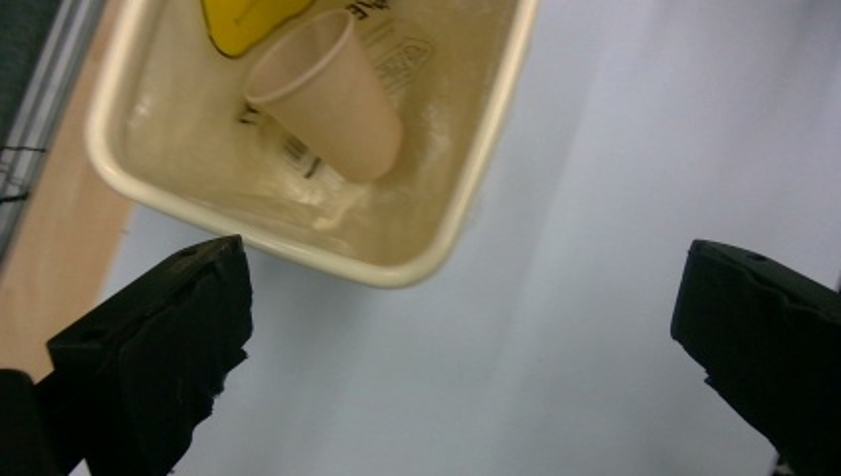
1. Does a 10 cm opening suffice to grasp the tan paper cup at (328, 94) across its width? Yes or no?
Yes
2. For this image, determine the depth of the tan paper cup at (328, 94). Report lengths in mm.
The depth is 225 mm.
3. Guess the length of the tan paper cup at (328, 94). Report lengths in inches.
close to 3.8 in
